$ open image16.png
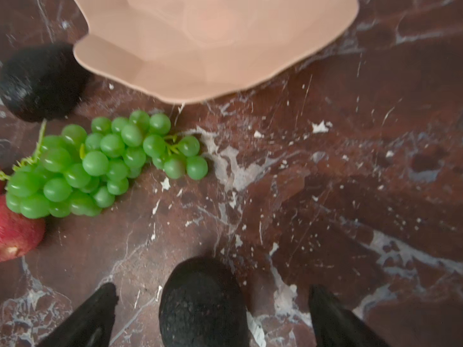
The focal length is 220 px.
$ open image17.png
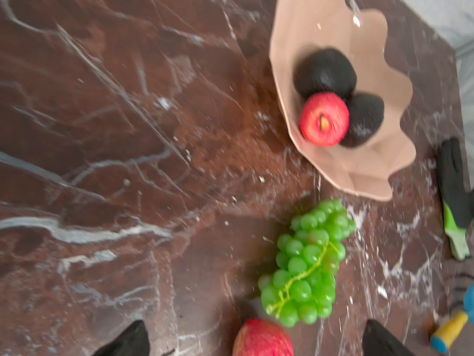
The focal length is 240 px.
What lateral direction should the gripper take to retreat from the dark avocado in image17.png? left
